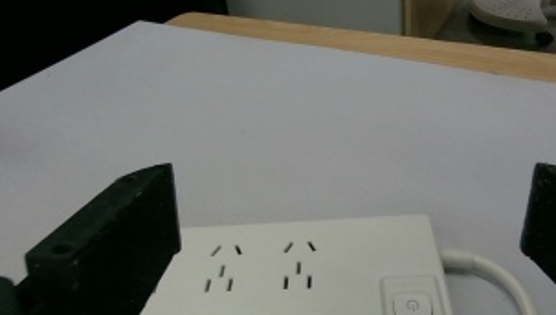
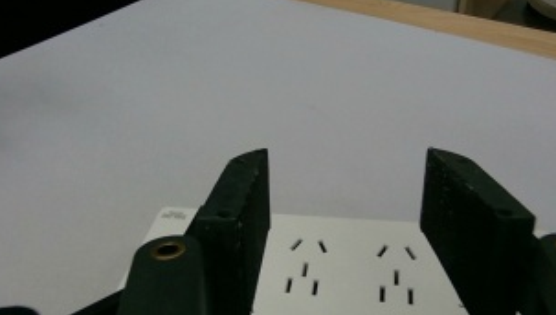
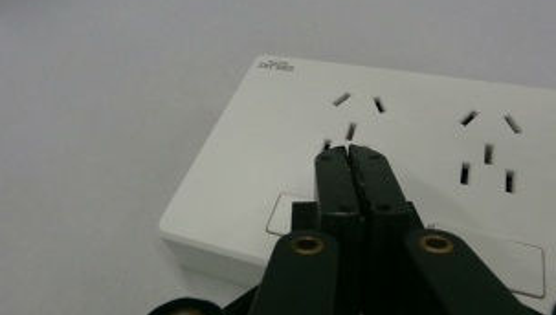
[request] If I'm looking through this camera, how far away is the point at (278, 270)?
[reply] 0.065 m
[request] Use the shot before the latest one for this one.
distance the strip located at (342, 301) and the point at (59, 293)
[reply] 0.162 m
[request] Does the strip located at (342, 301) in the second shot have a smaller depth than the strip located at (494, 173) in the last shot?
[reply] nope
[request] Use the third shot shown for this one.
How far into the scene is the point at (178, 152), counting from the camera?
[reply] 0.171 m
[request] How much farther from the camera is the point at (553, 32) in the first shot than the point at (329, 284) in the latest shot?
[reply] 1.478 m
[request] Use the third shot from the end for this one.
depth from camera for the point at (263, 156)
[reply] 0.336 m
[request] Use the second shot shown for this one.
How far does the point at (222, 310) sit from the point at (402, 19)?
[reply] 0.456 m
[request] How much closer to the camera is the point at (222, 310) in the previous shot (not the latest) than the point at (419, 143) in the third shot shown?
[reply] 0.046 m
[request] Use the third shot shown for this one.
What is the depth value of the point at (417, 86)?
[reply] 0.139 m
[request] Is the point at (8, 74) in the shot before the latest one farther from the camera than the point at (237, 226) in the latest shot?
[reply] yep
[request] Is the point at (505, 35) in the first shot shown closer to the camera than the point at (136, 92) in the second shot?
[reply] nope
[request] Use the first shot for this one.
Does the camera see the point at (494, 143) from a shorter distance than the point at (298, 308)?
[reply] nope
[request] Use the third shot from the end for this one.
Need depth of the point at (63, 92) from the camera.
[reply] 0.508 m
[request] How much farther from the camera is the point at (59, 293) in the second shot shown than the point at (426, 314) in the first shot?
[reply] 0.053 m
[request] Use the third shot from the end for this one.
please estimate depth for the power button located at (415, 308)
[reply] 0.184 m
